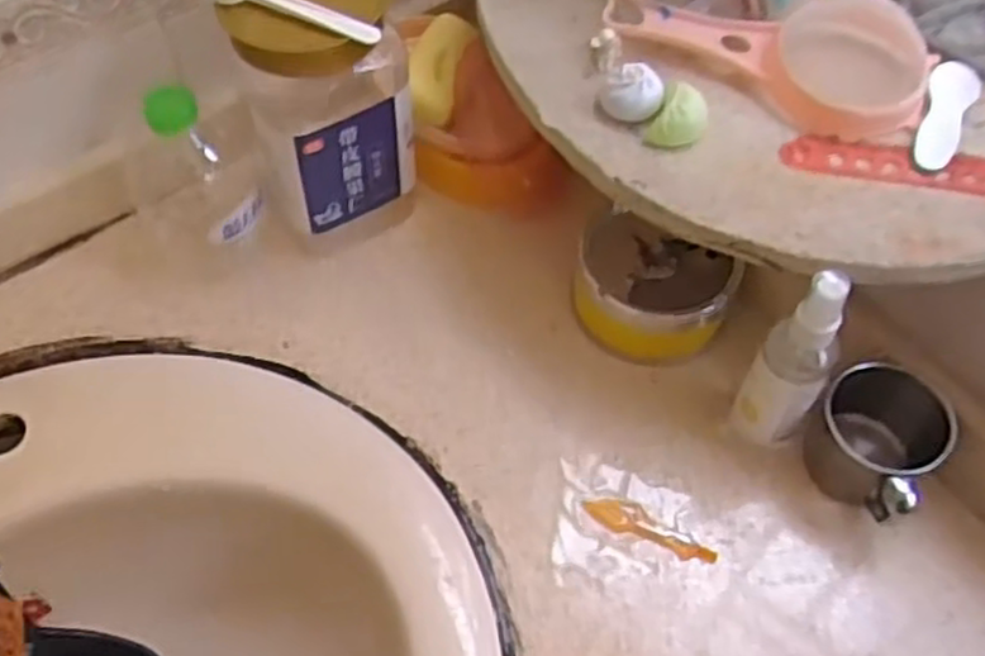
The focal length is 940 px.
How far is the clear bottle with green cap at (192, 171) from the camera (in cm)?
60.9
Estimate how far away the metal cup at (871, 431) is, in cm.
52.8
